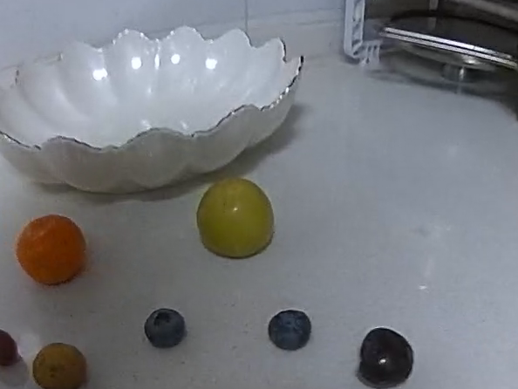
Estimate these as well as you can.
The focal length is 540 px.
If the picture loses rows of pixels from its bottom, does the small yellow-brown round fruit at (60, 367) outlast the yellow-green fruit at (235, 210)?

no

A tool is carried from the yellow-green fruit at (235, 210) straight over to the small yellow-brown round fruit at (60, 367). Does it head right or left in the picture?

left

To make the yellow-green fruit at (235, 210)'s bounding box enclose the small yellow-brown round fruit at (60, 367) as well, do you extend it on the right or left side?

left

